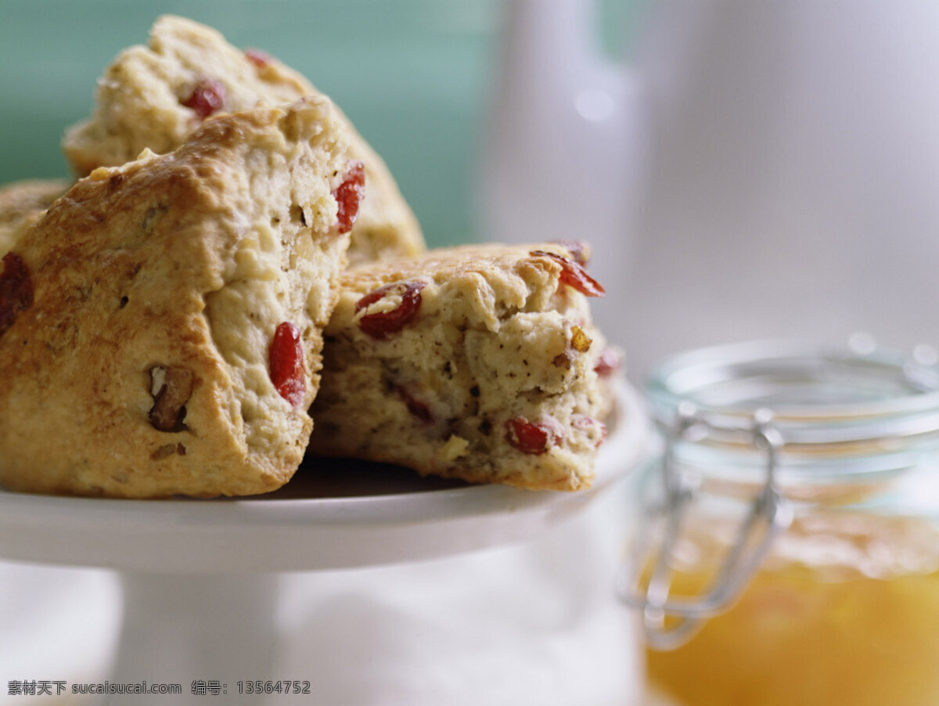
[INFO] distance from camera to the golden brown scone located at (220, 85): 282 mm.
[INFO] the walnut piece located at (169, 397) depth (from camera): 233 mm.
[INFO] point (159, 394) distance from lens: 234 mm.
[INFO] the dried cranberry located at (287, 363) depth (from camera): 240 mm.
